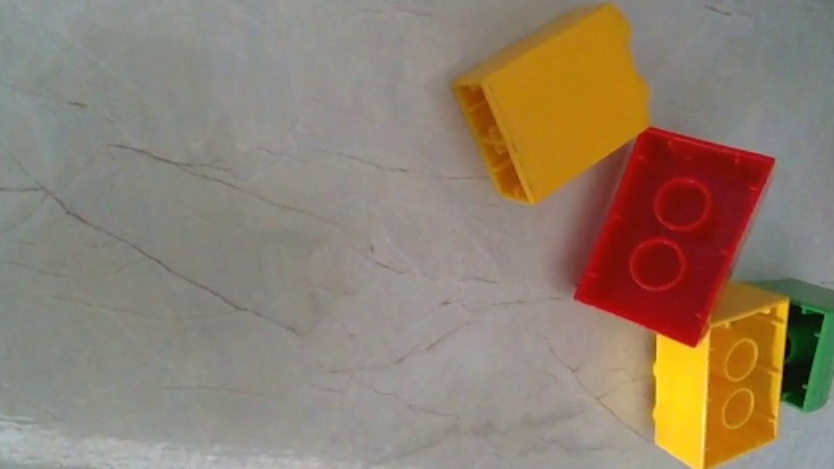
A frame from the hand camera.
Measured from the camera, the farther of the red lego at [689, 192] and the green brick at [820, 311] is the green brick.
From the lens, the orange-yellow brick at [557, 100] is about six inches away.
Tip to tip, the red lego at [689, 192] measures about two inches.
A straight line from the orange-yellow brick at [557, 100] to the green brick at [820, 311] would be four inches long.
